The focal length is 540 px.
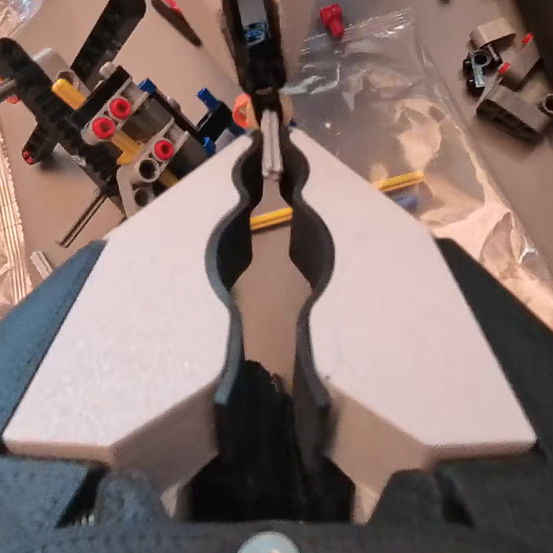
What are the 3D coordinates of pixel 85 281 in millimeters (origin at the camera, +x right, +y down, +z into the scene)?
(-30, 0, 87)

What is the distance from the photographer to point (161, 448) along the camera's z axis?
70mm

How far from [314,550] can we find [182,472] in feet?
0.09

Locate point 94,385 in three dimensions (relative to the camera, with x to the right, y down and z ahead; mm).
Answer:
(-23, 13, 73)

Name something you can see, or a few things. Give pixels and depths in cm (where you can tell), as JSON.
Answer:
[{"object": "grey axle", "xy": [271, 152], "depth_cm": 12.8}, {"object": "open clear bag", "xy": [433, 175]}]

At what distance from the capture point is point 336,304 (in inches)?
3.30

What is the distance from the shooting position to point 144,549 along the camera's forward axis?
0.06 m

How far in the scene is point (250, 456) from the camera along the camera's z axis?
187 millimetres

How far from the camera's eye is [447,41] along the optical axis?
0.21m

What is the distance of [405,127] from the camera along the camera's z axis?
0.660ft

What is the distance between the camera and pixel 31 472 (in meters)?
0.07

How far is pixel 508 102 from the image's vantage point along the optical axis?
0.604ft
